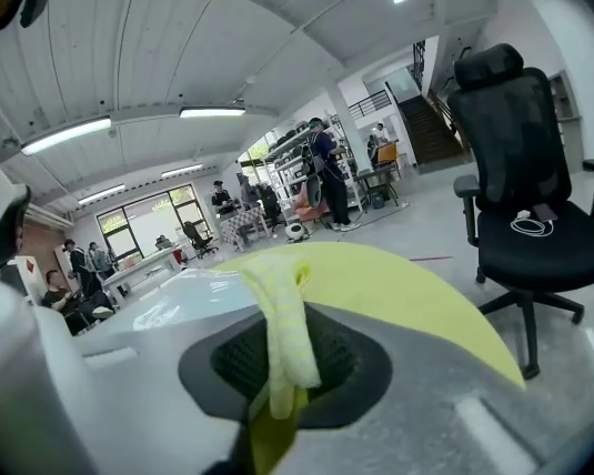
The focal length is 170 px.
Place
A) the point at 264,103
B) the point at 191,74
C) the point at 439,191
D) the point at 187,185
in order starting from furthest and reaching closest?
1. the point at 187,185
2. the point at 264,103
3. the point at 439,191
4. the point at 191,74

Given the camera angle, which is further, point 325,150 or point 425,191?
point 425,191

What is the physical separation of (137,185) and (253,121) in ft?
13.447

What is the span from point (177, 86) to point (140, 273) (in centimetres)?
247.8

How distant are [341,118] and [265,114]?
5.479 ft

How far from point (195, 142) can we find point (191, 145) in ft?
0.534

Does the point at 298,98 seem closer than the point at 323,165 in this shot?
No

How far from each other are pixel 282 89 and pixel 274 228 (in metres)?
3.404

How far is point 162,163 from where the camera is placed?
3.147 metres

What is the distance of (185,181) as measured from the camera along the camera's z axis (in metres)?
4.754

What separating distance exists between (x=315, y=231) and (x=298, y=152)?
5.812ft

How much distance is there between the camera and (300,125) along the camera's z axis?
3003mm

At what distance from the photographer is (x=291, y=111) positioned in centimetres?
325.7

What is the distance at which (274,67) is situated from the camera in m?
1.885

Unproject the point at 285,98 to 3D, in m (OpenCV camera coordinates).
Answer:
(-0.217, -3.037, 2.953)

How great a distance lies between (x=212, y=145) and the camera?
12.575 feet

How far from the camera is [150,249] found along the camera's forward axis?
424.9cm

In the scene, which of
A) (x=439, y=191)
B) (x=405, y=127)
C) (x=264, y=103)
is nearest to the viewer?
(x=439, y=191)

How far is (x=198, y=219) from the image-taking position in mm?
5141

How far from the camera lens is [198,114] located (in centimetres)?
191.0

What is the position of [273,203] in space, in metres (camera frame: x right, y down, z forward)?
(-0.687, -0.993, 4.822)

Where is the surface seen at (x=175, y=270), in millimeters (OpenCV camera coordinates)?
(-938, 276, 1136)

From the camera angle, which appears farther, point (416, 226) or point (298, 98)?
point (298, 98)
